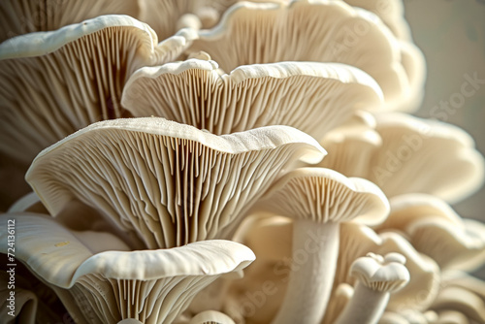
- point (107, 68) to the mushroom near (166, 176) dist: 39 mm
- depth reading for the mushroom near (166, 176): 164 mm
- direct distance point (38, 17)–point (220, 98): 58 mm
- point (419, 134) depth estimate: 211 mm
